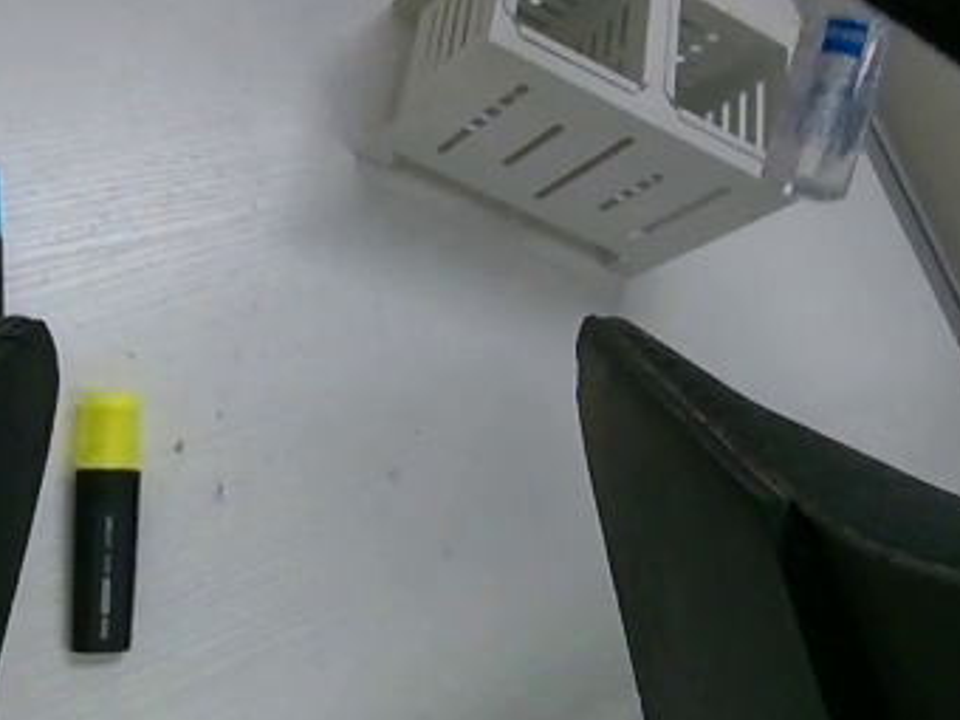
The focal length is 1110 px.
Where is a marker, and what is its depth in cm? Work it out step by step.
Pixel: (105, 509)
Endpoints: (102, 653), (109, 394)
Apparent size = √((109 - 102)² + (653 - 394)²) = 259 px
Physical size ≈ 10.3 cm
Depth = focal length × physical size / apparent size = 1110 × 10.3 / 259 = 44.1 cm
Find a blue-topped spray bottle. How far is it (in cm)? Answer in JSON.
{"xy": [834, 80], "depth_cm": 39.0}
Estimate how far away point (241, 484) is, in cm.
49.7
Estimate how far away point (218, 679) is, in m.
0.462
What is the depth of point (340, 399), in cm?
53.4
